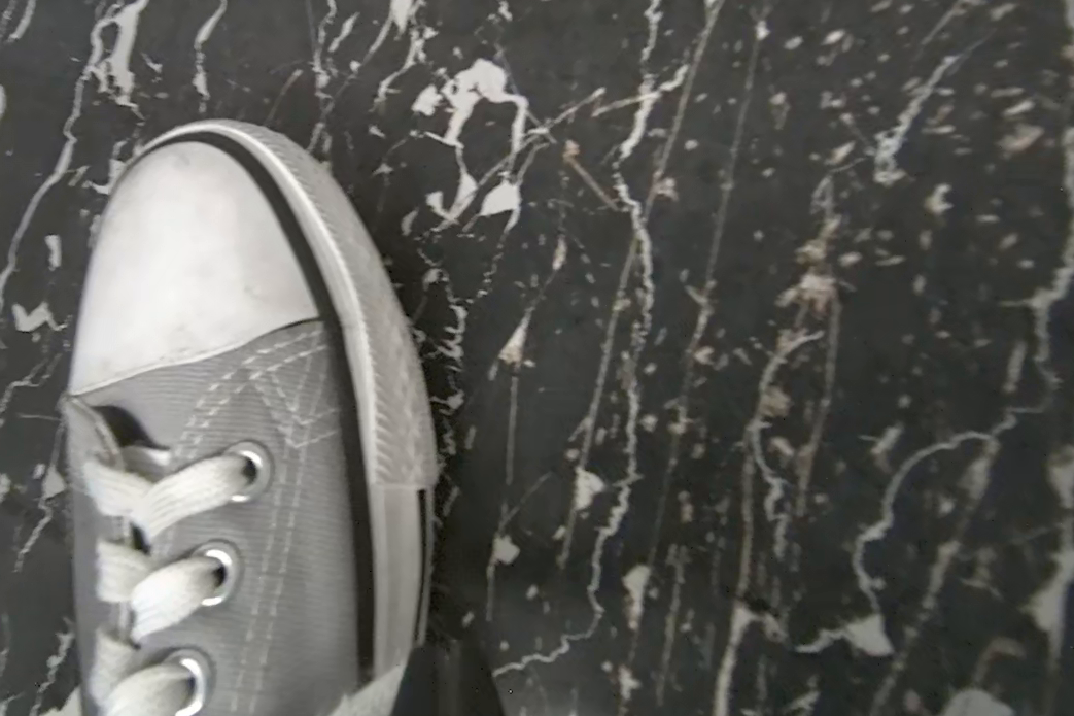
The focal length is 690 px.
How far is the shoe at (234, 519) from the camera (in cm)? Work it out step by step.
Physical span ≈ 7.2 cm
Endpoints: (72, 500), (429, 543)
Span in the image = √((429 − 72)² + (543 − 500)²) = 360 px
Depth = focal length × physical span ÷ span in the image = 690 × 7.2 ÷ 360 = 13.8 cm
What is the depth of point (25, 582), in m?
0.194
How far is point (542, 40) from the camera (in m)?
0.174
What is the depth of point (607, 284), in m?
0.154
